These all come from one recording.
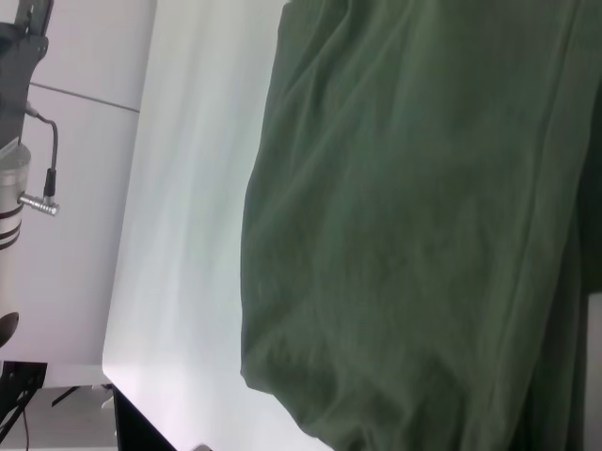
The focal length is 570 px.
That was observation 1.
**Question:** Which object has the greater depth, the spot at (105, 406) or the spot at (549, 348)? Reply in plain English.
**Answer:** I'd go with the spot at (105, 406).

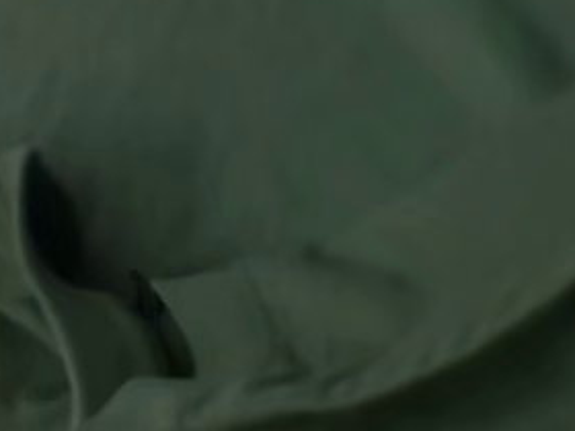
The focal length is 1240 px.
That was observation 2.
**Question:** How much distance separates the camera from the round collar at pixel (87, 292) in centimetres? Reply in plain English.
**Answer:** Its depth is about 39.9 cm.

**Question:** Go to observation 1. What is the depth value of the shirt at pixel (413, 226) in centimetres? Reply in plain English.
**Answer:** Estimated at 23.8 cm.

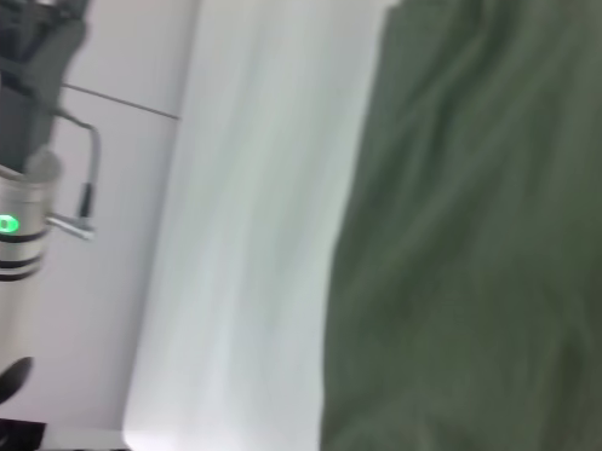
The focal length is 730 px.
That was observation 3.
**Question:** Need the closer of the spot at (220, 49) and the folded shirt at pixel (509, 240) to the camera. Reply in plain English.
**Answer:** Should be the folded shirt at pixel (509, 240).

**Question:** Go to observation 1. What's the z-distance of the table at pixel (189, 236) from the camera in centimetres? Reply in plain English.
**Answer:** The table at pixel (189, 236) sits about 58.6 cm away.

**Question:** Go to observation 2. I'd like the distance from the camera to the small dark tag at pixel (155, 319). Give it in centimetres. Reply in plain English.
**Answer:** That's 37.4 cm.

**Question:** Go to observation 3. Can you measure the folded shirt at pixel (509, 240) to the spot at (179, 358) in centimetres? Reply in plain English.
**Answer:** About 51.1 cm, straight-line.

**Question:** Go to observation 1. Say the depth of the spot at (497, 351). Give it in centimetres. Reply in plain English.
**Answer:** 19.9 cm from the camera.

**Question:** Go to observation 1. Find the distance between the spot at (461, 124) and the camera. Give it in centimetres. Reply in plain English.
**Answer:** The depth is 23.2 cm.

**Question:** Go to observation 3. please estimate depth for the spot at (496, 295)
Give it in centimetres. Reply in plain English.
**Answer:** Its depth is about 27.1 cm.

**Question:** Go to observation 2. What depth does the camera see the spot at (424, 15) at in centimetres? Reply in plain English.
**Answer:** Roughly 35.1 cm.

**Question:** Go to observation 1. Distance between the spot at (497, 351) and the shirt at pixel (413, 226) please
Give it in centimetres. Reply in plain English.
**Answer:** About 6.2 cm apart.

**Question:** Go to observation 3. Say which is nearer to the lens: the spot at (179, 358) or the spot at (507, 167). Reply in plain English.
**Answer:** the spot at (507, 167)

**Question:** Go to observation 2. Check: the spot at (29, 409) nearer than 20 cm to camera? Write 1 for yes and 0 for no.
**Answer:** 0

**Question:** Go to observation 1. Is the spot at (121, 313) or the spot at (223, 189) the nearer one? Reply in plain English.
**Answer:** Closer: the spot at (223, 189)

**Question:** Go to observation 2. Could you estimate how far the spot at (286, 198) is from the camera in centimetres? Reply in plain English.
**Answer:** It's about 35.6 cm away.

